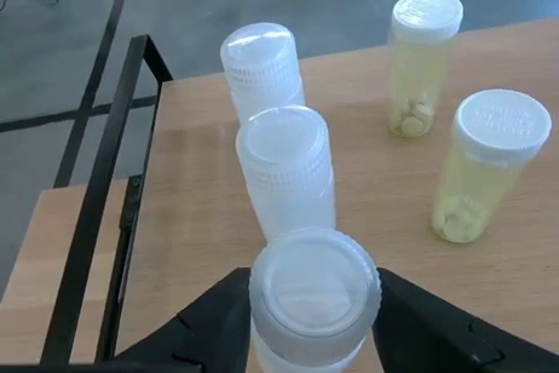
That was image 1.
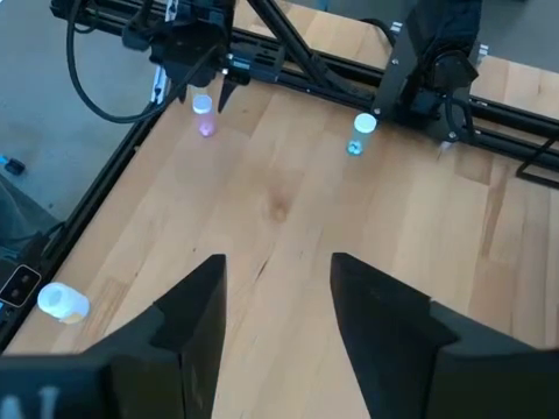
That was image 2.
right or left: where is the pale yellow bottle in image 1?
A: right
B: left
A

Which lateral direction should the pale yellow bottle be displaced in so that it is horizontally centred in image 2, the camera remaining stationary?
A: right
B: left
A

